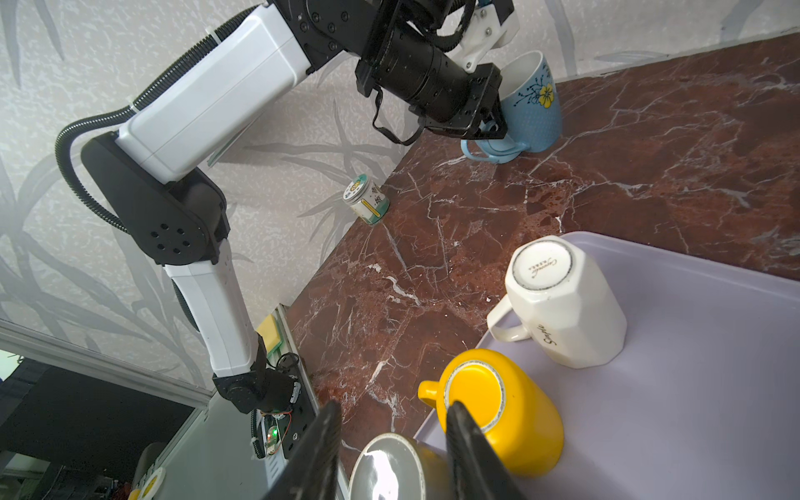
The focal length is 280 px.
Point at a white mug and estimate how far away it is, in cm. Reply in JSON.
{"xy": [559, 308], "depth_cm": 21.7}
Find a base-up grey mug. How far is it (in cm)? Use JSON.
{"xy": [398, 469], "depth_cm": 21.3}
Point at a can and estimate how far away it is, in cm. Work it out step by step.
Pixel: (362, 196)
Endpoints: (350, 183), (383, 215)
Apparent size = √((383 - 350)² + (215 - 183)²) = 46 px
Physical size ≈ 10.6 cm
Distance = focal length × physical size / apparent size = 280 × 10.6 / 46 = 64.5 cm
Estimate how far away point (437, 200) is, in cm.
58.3
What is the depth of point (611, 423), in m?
0.237
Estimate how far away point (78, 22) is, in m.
0.493
